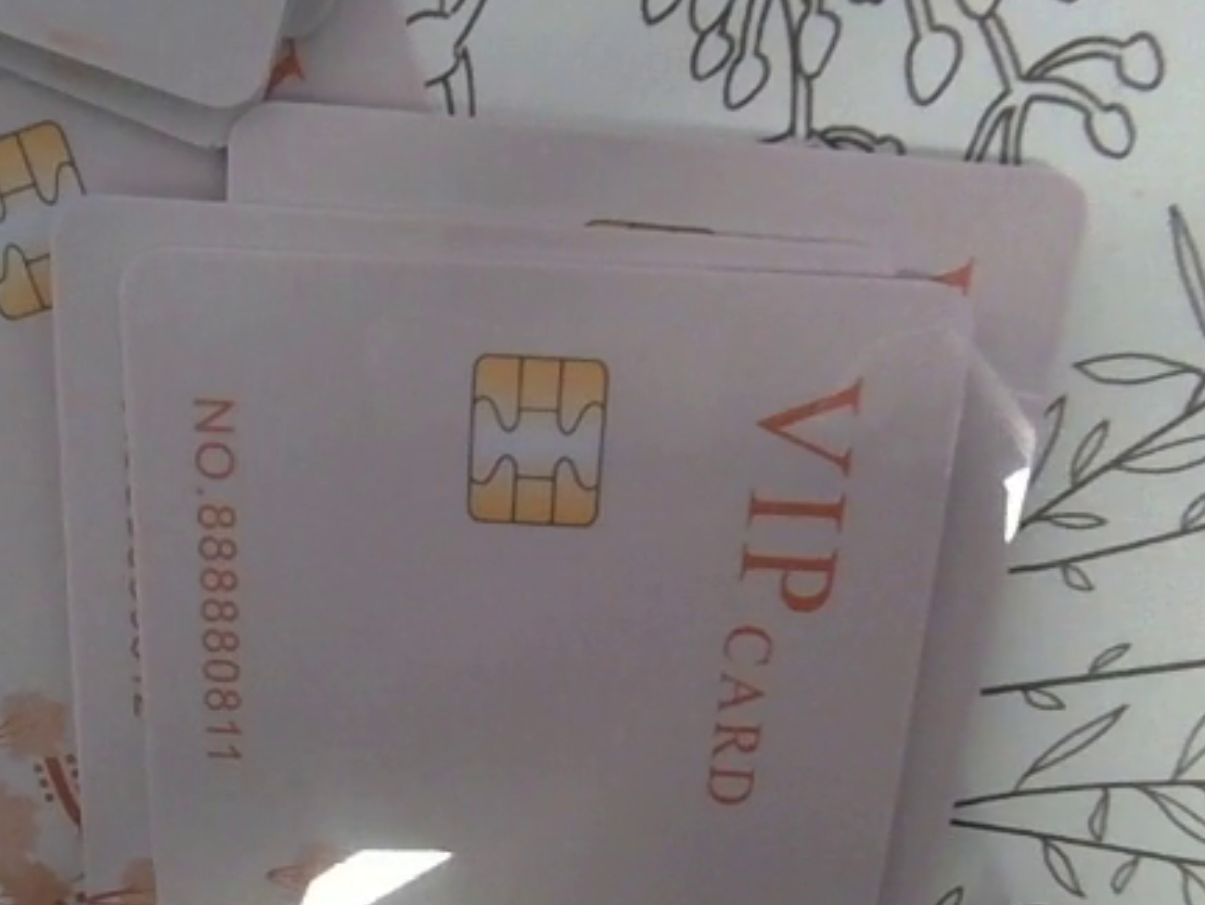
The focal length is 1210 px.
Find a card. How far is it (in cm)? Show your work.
Position in the image: (549, 678)
Edge pixels: (148, 740), (900, 740)
Size in pixels = 900 - 148 = 752 px
True size ≈ 5.6 cm
Distance from the camera = focal length × true size / size in pixels = 1210 × 5.6 / 752 = 9.0 cm
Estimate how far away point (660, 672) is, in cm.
8.8
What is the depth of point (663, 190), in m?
0.08
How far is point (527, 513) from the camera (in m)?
0.09
